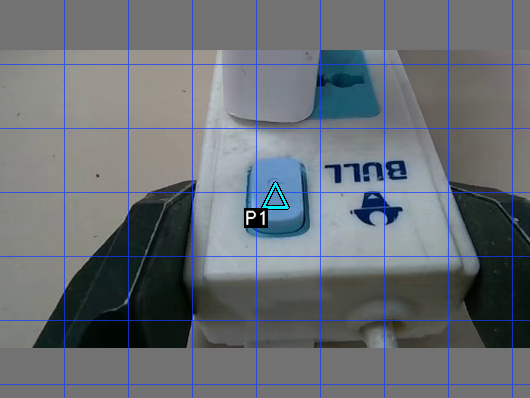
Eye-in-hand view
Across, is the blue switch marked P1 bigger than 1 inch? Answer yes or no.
No
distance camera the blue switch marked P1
3.3 inches
